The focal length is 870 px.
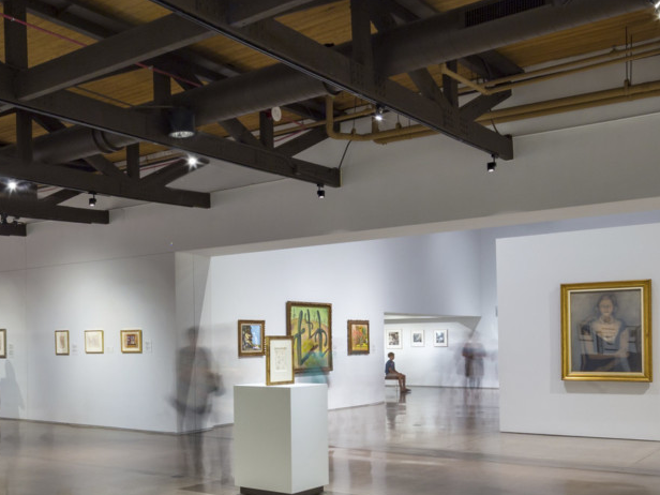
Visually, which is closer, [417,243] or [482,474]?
[482,474]

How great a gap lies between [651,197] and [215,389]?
7673mm

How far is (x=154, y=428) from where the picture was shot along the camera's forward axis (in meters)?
14.3

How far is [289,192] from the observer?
41.6ft

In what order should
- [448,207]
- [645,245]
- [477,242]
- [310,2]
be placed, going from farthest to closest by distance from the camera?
[477,242]
[645,245]
[448,207]
[310,2]

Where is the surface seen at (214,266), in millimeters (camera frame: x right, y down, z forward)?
(-2006, 327, 14910)

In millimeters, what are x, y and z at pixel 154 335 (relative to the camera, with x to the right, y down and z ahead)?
(-2939, 1491, 14301)

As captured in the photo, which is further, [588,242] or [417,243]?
[417,243]

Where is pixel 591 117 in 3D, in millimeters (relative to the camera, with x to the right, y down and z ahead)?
(2776, -1437, 10265)

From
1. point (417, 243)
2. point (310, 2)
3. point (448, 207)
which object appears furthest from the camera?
point (417, 243)

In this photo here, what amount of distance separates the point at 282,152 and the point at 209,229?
3168mm

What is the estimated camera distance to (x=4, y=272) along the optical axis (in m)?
16.5

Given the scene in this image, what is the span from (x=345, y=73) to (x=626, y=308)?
889 centimetres

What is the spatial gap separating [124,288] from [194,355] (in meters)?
1.70

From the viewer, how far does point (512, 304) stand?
1540 centimetres

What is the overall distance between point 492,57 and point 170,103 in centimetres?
365

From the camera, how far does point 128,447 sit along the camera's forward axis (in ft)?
40.8

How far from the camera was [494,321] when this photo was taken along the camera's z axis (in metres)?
26.4

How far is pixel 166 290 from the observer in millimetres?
14169

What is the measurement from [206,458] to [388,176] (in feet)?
14.5

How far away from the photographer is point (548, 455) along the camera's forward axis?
40.3 feet

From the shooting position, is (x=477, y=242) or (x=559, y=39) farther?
(x=477, y=242)

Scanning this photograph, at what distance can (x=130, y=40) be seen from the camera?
6.05 m
